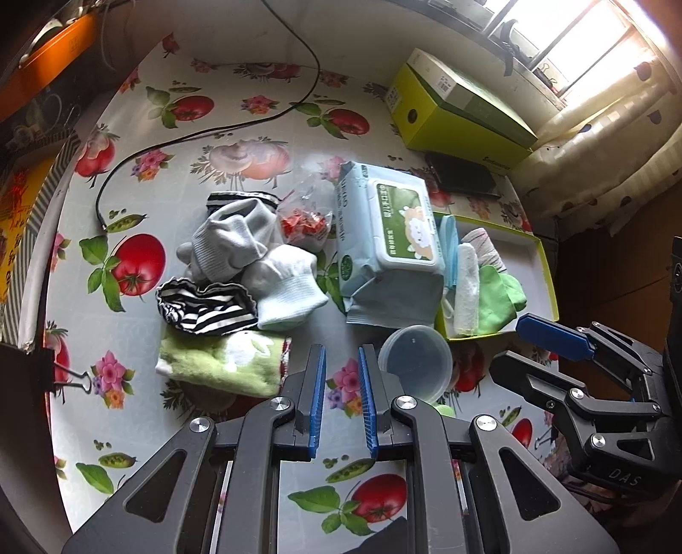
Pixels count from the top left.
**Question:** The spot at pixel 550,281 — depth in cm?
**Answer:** 35.0

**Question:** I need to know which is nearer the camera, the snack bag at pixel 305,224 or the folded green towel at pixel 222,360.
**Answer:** folded green towel

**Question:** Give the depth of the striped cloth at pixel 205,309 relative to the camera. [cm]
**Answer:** 19.5

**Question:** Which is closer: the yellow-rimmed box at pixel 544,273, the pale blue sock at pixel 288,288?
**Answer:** pale blue sock

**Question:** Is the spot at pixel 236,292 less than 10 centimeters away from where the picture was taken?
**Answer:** No

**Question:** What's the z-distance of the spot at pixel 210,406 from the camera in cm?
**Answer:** 19.7

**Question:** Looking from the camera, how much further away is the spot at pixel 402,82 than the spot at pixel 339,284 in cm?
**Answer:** 8.5

